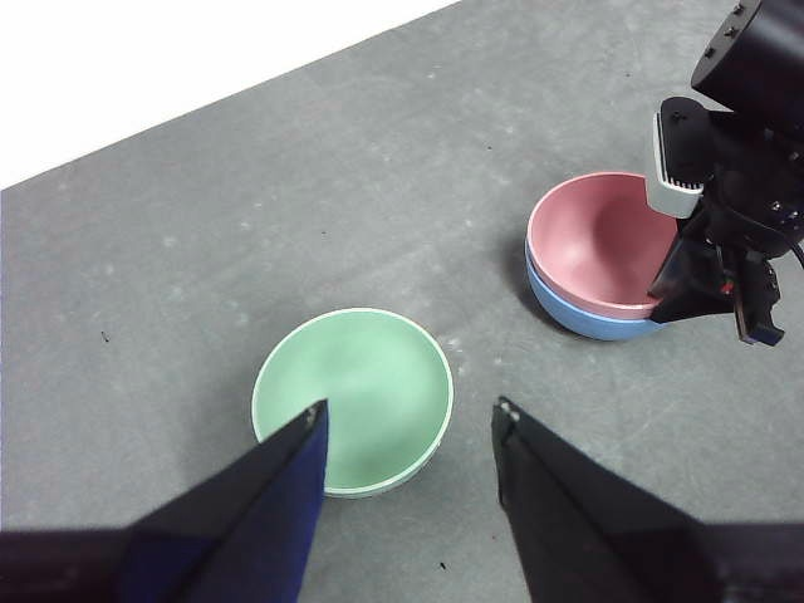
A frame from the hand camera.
Suppose I mirror this picture across its vertical axis. Would the blue bowl at (591,325) then appear on the right or left?
Answer: Left.
Splitting the photo down the middle, which half would be wrong to throw away if the part of the blue bowl at (591,325) is needed, right or left?
Answer: Right.
